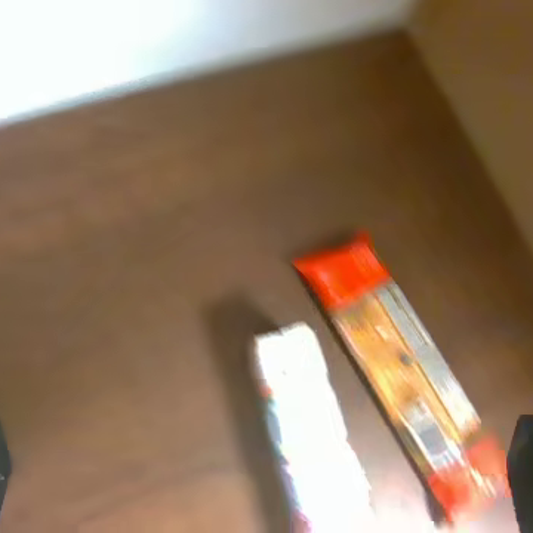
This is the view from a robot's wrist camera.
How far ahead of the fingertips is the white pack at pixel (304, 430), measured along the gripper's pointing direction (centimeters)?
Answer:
24.3 centimeters
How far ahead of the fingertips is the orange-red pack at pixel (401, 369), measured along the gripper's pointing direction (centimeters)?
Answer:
32.3 centimeters
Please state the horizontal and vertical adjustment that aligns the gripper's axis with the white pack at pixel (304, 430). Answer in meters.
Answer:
Right: 0.033 meters, down: 0.227 meters
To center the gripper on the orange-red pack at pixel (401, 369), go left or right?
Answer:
Right
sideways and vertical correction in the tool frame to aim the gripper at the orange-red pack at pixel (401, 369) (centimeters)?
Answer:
Right: 13.6 centimeters, down: 22.3 centimeters
